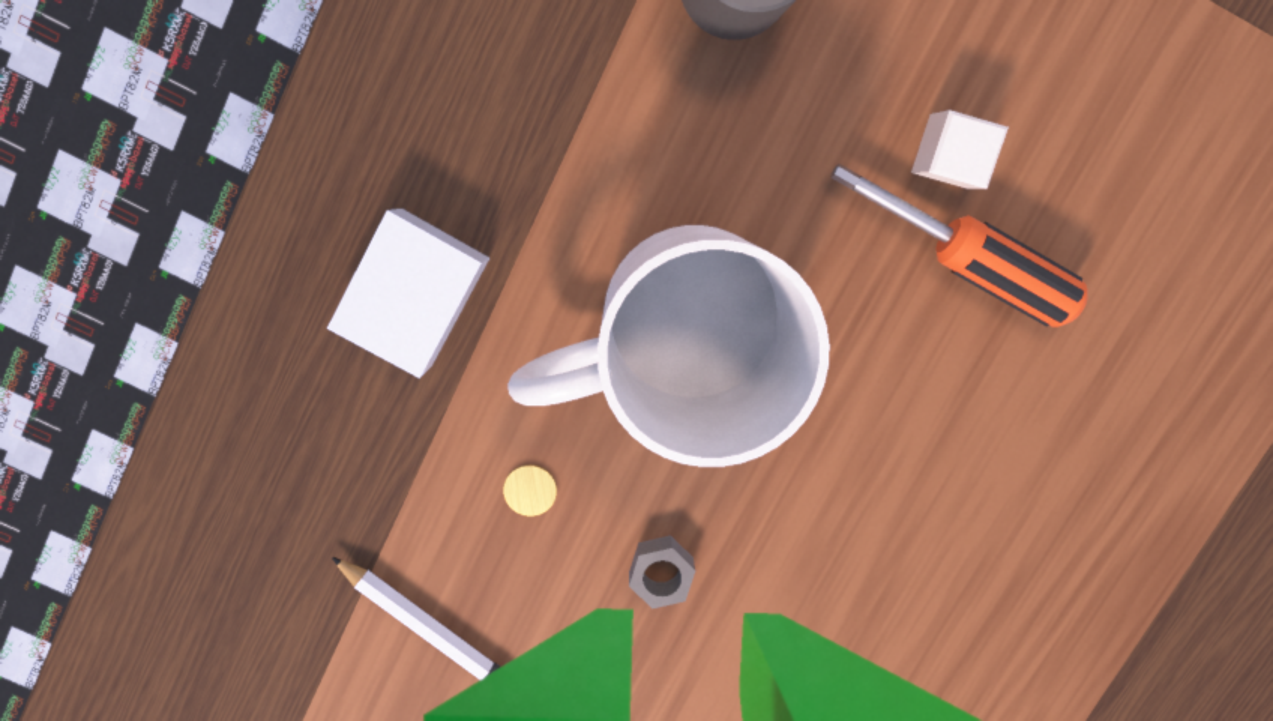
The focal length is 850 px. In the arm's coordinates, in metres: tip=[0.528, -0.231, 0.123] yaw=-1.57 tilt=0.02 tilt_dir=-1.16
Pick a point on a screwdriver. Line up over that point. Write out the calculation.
Screwdriver: at (988, 259)
Spot straight below the gripper: (652, 383)
Error right in the picture ≈ 0.129 m
Error up in the picture ≈ 0.058 m
Picture right, in the arm's axes = (cos(yaw), sin(yaw)) = (cos(-1.57), sin(-1.57)) = (0.001, -1.000)
Picture up, in the arm's axes = (-sin(yaw), cos(yaw)) = (1.000, 0.001)
Move = error right × picture right + error up × picture up = 0.129 × (0.001, -1.000) + 0.058 × (1.000, 0.001) = (0.058, -0.129) m
Goal = tip + move = (0.528, -0.231) + (0.058, -0.129) = (0.586, -0.360) m
Distance to move = √(0.058² + (-0.129)²) = 0.141 m
Lined up before the move (within 0.02 m)? 0.141 ≥ 0.02, so no
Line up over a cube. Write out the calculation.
Cube: at (960, 149)
Spot straight below the gripper: (652, 383)
Error right in the picture ≈ 0.113 m
Error up in the picture ≈ 0.099 m
Picture right, in the arm's axes = (cos(yaw), sin(yaw)) = (cos(-1.57), sin(-1.57)) = (0.001, -1.000)
Picture up, in the arm's axes = (-sin(yaw), cos(yaw)) = (1.000, 0.001)
Move = error right × picture right + error up × picture up = 0.113 × (0.001, -1.000) + 0.099 × (1.000, 0.001) = (0.099, -0.113) m
Goal = tip + move = (0.528, -0.231) + (0.099, -0.113) = (0.627, -0.344) m
Distance to move = √(0.099² + (-0.113)²) = 0.150 m
Lined up before the move (within 0.02 m)? 0.150 ≥ 0.02, so no
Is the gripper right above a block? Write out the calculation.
Block: at (407, 292)
Spot straight below the gripper: (652, 383)
Error right in the picture ≈ -0.097 m
Error up in the picture ≈ 0.038 m
Picture right, in the arm's axes = (cos(yaw), sin(yaw)) = (cos(-1.57), sin(-1.57)) = (0.001, -1.000)
Picture up, in the arm's axes = (-sin(yaw), cos(yaw)) = (1.000, 0.001)
Move = error right × picture right + error up × picture up = -0.097 × (0.001, -1.000) + 0.038 × (1.000, 0.001) = (0.038, 0.097) m
Goal = tip + move = (0.528, -0.231) + (0.038, 0.097) = (0.566, -0.134) m
Distance to move = √(0.038² + 0.097²) = 0.104 m
Lined up (within 0.02 m)? 0.104 ≥ 0.02, so no
